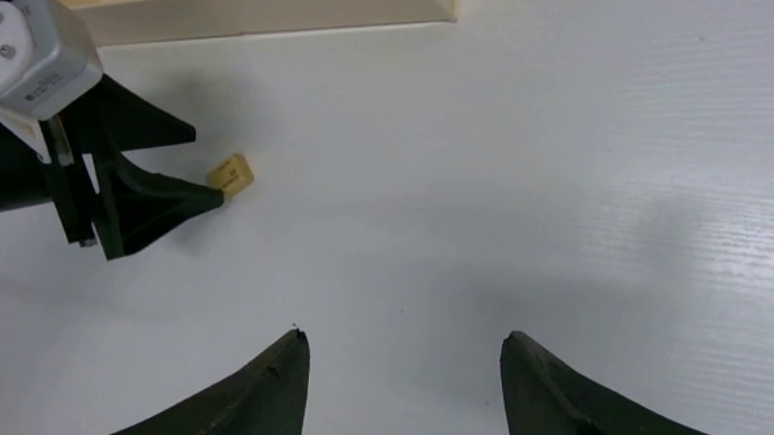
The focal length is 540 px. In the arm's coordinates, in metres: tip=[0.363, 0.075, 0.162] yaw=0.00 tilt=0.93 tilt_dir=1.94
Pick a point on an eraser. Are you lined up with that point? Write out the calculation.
Eraser: pixel (234, 176)
Spot straight below the gripper: (542, 297)
Offset right in the picture ≈ -0.216 m
Offset up in the picture ≈ 0.083 m
Picture right, in the arm's axes = (cos(yaw), sin(yaw)) = (cos(0.00), sin(0.00)) = (1.000, 0.000)
Picture up, in the arm's axes = (-sin(yaw), cos(yaw)) = (0.000, 1.000)
Move = offset right * picture right + offset up * picture up = -0.216 * (1.000, 0.000) + 0.083 * (0.000, 1.000) = (-0.216, 0.083) m
New position = tip + move = (0.363, 0.075) + (-0.216, 0.083) = (0.147, 0.158) m
Distance to move = sqrt((-0.216)^2 + 0.083^2) = 0.231 m
Lined up (within 0.02 m)? 0.231 >= 0.02, so no
